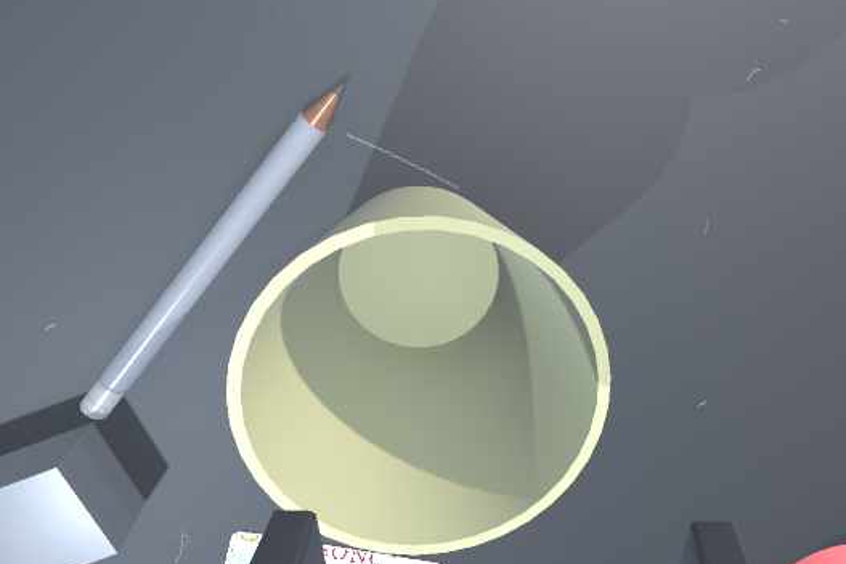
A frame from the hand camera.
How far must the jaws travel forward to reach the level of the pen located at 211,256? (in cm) 12.0 centimeters
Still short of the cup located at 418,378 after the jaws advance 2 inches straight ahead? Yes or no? yes
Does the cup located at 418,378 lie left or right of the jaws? left
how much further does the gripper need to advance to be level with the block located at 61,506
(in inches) 3.0 inches
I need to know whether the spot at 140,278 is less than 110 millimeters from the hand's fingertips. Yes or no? no
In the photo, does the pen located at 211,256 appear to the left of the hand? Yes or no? yes
